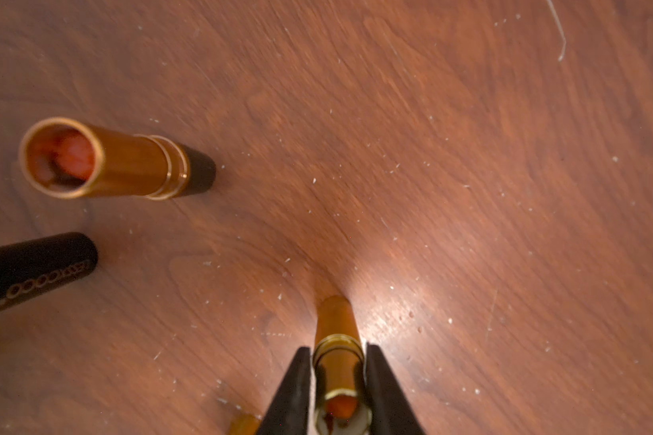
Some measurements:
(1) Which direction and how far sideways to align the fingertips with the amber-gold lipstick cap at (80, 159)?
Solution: 6.6 cm left.
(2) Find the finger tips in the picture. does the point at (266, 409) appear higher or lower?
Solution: Lower.
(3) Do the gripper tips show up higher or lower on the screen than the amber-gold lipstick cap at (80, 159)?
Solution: Lower.
